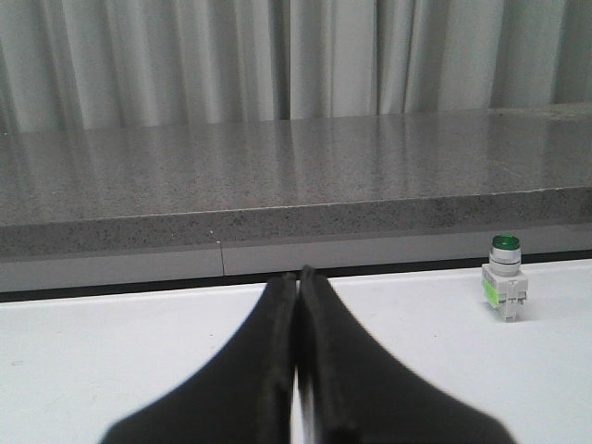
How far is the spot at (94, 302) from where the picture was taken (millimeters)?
About 524mm

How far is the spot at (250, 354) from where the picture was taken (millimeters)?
About 80mm

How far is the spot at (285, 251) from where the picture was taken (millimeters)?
About 542mm

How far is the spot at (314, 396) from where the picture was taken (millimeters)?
About 80mm

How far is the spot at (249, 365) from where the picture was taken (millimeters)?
About 76mm

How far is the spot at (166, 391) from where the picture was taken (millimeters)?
About 383mm

